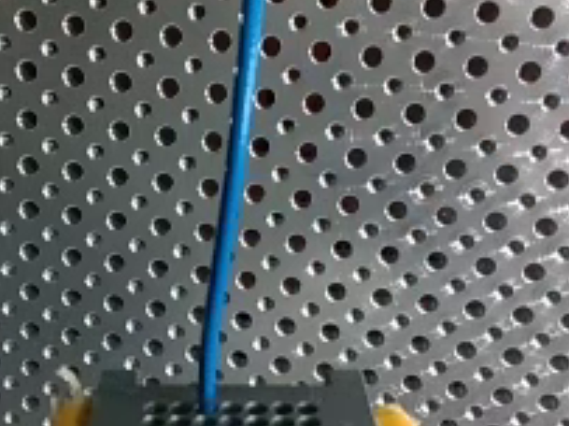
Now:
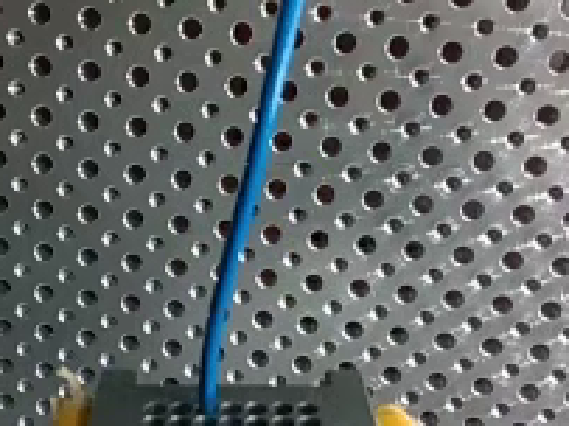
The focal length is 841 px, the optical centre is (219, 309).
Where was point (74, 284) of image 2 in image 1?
[101, 289]
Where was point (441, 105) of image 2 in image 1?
[466, 118]
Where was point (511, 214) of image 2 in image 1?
[533, 226]
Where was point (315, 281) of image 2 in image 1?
[337, 290]
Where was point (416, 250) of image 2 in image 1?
[438, 261]
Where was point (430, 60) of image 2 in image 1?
[455, 74]
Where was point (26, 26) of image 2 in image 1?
[60, 37]
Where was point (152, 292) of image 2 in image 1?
[177, 298]
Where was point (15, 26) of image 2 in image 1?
[49, 37]
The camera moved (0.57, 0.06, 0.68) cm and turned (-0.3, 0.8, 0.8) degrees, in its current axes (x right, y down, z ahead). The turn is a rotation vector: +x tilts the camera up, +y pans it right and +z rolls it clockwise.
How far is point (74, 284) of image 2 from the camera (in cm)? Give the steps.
Match in image 1: (101, 289)
Lens distortion: small
Corrected for the turn = (101, 289) rotated by (0.3, -0.8, -0.8) degrees = (89, 286)
Disparity in x = 89 − 74 = 15 px
Pixels from centre = 89 − 219 = -130 px
Depth = (focal length × move right − pixels from centre × move ahead) ÷ disparity = (841 × 0.57 − (-130) × 0.68) ÷ 15 = (479.37 − (-88.4)) ÷ 15 = 567.77 ÷ 15 = 37.9 cm
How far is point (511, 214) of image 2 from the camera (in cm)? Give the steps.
Match in image 1: (533, 226)
Lens distortion: small
Corrected for the turn = (533, 226) rotated by (0.3, -0.8, -0.8) degrees = (519, 218)
Disparity in x = 519 − 511 = 8 px, too small to triangulate
Estimated depth ≈ 34.5 cm
